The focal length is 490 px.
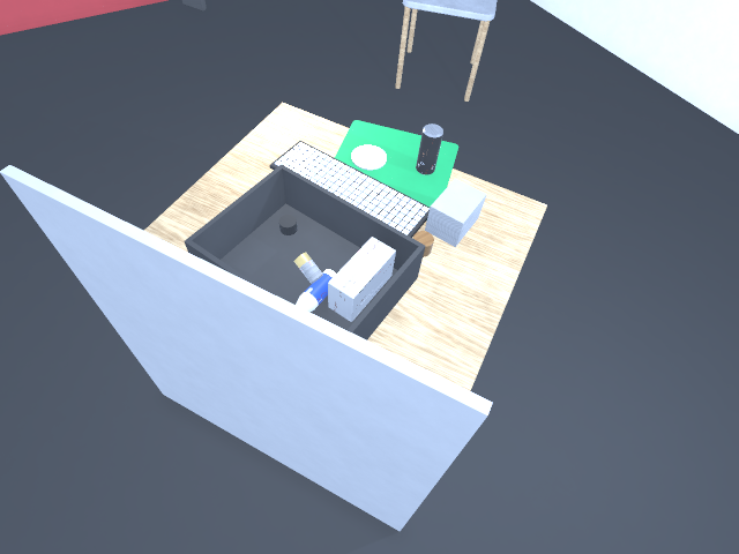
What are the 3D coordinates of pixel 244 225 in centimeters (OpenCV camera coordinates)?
(-29.1, -11.9, 112.7)

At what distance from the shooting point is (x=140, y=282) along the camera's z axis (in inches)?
34.26

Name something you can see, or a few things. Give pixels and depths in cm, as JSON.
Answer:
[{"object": "bottle", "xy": [315, 292], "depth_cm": 103.2}, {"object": "keyboard", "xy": [356, 187], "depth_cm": 125.9}, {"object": "coaster", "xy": [368, 157], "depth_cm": 134.8}, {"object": "box", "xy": [360, 278], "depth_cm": 99.6}]

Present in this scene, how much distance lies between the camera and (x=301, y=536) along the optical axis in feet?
4.50

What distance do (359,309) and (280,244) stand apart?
26.7 centimetres

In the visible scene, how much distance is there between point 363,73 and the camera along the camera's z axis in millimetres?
2715

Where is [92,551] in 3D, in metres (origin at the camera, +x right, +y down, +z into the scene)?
(-0.750, 0.744, 1.317)

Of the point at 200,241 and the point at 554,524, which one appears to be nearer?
the point at 200,241

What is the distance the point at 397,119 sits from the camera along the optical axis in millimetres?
2494

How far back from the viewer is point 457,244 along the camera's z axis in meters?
1.19

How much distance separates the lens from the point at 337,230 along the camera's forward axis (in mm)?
1171

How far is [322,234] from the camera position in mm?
1180

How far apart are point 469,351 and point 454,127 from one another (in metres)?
1.74

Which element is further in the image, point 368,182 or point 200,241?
point 368,182

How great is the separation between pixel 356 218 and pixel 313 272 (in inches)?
6.58

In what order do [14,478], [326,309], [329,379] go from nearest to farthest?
[329,379], [326,309], [14,478]

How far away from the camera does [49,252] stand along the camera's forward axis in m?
1.88

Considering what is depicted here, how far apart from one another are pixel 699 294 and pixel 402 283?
1.57 m
